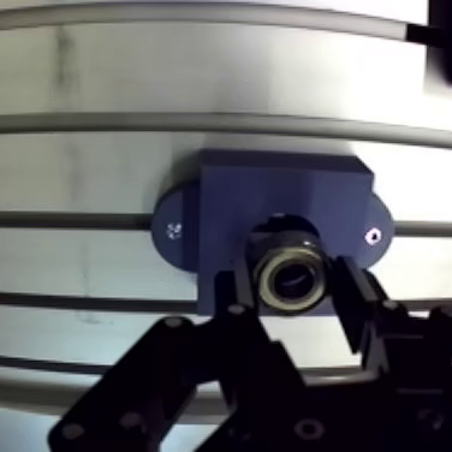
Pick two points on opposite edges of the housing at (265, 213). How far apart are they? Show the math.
Real size ≈ 10.4 cm
Endpoints: (155, 247), (373, 182)
Apparent size = sqrt((373 - 155)^2 + (247 - 182)^2) = 227 px
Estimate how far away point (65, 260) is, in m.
0.23
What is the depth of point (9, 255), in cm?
23.0
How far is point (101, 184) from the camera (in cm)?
21.4
